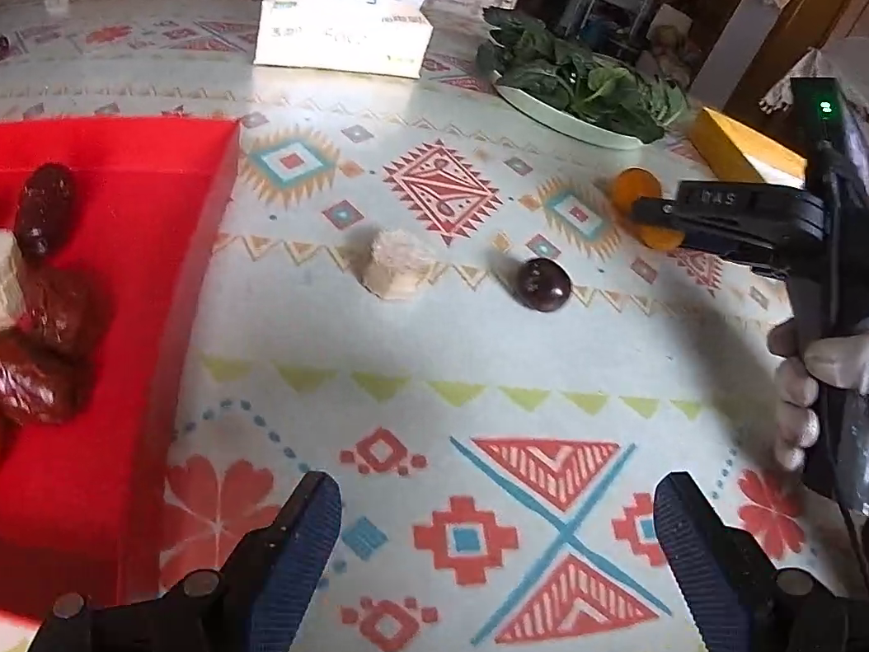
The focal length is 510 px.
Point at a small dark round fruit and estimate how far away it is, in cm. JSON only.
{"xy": [543, 288], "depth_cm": 23.6}
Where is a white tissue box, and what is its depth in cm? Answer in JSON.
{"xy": [360, 30], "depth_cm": 32.6}
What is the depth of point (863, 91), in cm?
119.2
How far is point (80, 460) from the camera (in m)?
0.125
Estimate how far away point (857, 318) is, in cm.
19.7
